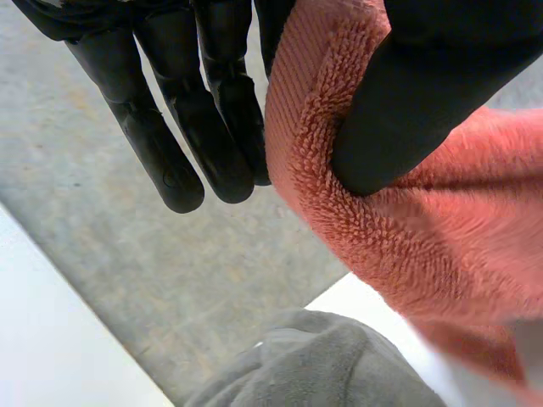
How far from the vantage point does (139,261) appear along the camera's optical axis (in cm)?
64.7

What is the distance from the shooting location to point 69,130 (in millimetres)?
606

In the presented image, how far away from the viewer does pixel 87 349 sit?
586 mm

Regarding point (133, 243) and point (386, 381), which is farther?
point (133, 243)

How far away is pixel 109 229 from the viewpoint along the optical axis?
2.075ft

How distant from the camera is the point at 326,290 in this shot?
72.2 cm

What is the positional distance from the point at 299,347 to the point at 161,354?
0.43m

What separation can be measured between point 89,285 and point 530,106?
1.05 metres

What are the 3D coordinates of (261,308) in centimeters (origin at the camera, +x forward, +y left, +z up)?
(70.0, 2.2, -21.4)

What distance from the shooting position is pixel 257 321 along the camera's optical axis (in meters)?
0.70

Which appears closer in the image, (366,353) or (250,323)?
(366,353)

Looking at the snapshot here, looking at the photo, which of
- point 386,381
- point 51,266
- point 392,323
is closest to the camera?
point 386,381

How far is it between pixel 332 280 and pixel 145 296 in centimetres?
38.7

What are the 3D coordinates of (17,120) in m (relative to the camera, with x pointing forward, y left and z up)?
(0.589, 0.455, 0.153)

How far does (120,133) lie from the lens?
623mm

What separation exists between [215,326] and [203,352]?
0.06m

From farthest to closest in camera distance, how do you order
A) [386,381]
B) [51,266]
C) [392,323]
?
[51,266] > [392,323] > [386,381]

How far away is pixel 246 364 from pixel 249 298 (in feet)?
0.95

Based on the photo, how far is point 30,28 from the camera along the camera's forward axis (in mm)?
582

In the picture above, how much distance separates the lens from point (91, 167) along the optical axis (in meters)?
0.62

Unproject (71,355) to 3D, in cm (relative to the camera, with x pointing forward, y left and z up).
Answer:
(56.1, 34.1, -25.4)

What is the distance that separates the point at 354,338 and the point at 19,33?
73.1 cm
